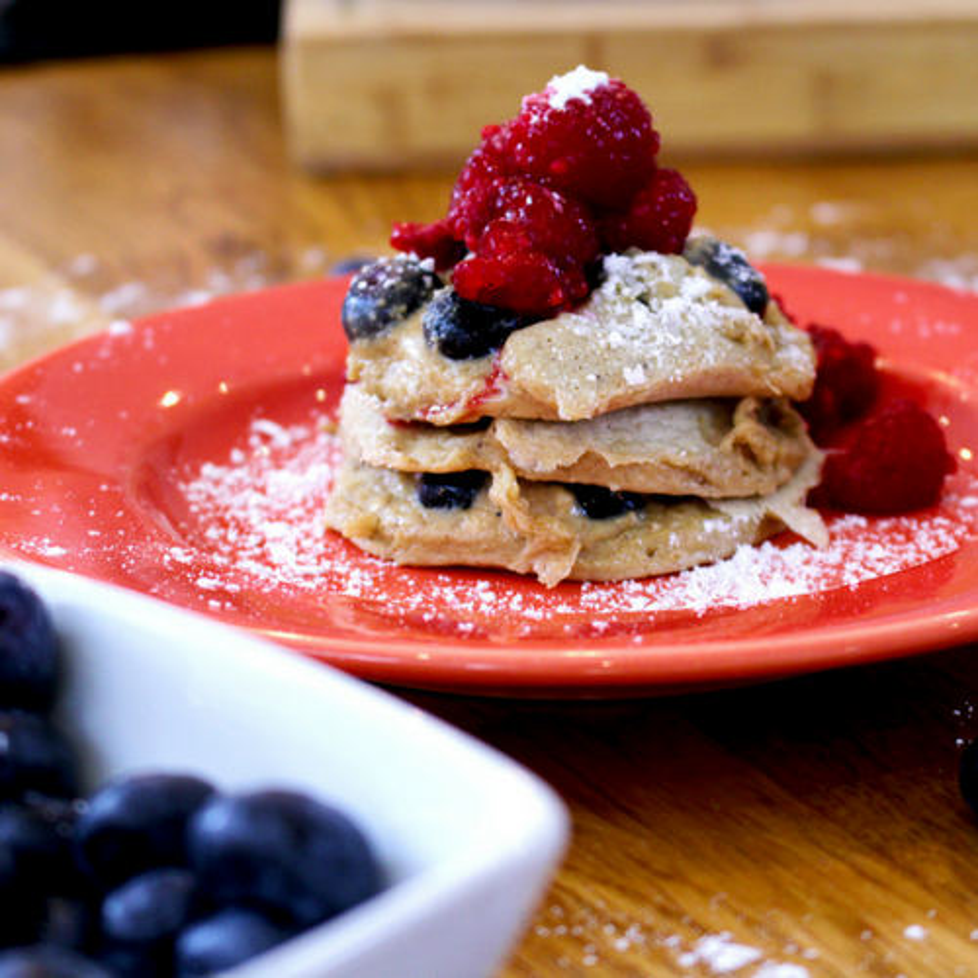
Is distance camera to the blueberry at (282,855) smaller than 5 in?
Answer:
Nope.
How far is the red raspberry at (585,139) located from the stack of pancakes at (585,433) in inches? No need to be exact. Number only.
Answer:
2
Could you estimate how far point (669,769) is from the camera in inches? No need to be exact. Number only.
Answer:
11
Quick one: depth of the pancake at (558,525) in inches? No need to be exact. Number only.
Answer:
13
